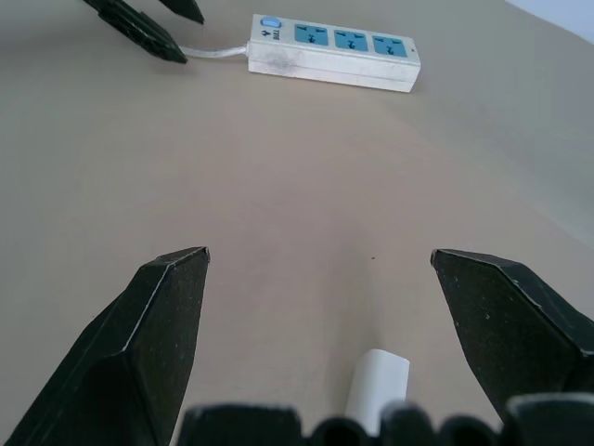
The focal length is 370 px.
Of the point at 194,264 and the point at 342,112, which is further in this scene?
the point at 342,112

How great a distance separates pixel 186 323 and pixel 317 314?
167 mm

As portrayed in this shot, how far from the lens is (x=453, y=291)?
0.091 meters

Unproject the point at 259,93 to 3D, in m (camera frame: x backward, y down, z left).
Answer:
(-0.364, -0.128, 0.032)

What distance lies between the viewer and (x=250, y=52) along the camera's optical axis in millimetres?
363

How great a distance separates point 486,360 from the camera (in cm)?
7.7

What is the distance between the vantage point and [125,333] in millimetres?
60

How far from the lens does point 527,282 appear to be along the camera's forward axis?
0.069 m

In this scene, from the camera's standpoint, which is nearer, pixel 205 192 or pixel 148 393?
pixel 148 393

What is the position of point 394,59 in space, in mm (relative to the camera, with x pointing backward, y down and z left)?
(-373, -167, -106)

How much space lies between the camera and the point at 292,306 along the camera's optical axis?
240 millimetres

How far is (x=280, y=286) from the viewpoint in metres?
0.246

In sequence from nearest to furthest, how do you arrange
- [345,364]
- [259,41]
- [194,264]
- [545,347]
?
[545,347], [194,264], [345,364], [259,41]

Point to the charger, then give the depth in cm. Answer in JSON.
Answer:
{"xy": [375, 389], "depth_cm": 19.6}

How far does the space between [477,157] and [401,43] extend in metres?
0.148

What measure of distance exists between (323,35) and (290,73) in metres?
0.051

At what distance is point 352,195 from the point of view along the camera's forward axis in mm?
308

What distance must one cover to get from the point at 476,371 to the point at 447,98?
410 millimetres
